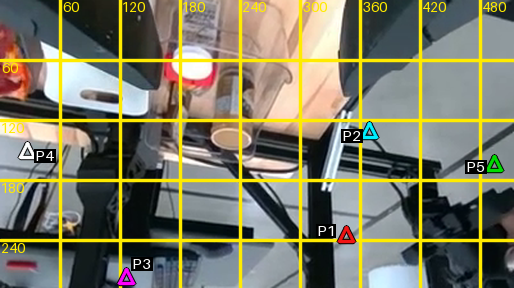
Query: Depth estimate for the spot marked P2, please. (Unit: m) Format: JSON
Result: {"result_m": 2.40}
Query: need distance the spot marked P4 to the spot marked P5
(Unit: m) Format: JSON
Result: {"result_m": 3.01}
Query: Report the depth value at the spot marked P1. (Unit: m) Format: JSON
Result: {"result_m": 3.92}
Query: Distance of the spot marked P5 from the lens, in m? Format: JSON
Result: {"result_m": 2.65}
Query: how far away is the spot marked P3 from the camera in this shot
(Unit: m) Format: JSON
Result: {"result_m": 1.26}
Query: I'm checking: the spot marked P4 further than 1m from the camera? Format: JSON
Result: {"result": true}
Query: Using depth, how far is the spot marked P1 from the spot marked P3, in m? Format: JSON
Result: {"result_m": 2.98}
